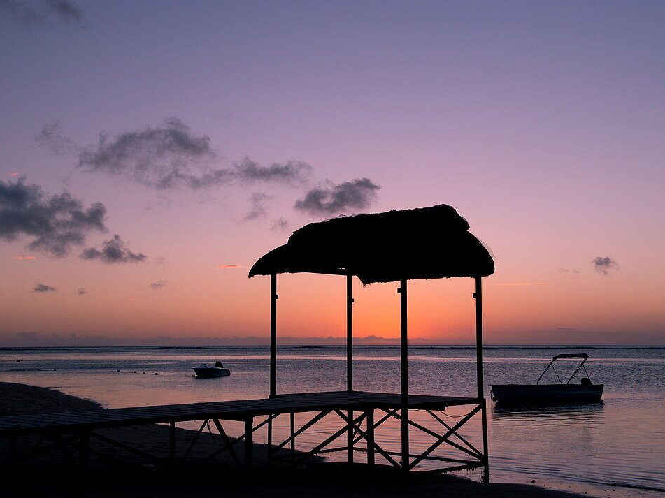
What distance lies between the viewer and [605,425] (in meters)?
28.6

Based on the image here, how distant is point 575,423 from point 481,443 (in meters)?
10.3

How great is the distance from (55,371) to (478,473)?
230 ft

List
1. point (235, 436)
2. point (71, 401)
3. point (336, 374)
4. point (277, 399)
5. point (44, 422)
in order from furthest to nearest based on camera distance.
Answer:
point (336, 374) > point (71, 401) > point (235, 436) > point (277, 399) > point (44, 422)

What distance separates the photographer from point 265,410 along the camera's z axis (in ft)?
35.7

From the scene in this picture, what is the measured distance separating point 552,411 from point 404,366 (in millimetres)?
26845

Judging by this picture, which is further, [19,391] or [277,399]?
[19,391]

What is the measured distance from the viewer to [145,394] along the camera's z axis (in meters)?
40.5

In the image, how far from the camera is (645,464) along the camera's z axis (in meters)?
17.9

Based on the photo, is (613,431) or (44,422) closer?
(44,422)

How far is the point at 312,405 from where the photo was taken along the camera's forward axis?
1154 cm

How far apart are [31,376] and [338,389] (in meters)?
30.1

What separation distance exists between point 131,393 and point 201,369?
22.4 metres

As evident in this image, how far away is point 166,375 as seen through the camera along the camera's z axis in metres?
69.5

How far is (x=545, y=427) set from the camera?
27417 mm

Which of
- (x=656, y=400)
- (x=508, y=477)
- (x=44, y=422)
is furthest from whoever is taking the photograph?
(x=656, y=400)

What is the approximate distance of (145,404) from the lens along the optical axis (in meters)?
33.2

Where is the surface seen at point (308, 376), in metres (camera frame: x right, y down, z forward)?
(-2.56, 13.42, 71.35)

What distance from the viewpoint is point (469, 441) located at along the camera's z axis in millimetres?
21119

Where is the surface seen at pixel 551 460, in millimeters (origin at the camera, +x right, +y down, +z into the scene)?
(6002, 5811, 18366)

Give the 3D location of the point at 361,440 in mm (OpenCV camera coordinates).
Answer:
(851, 5663, 19952)

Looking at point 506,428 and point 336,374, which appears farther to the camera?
point 336,374

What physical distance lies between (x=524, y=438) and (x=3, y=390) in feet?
78.6
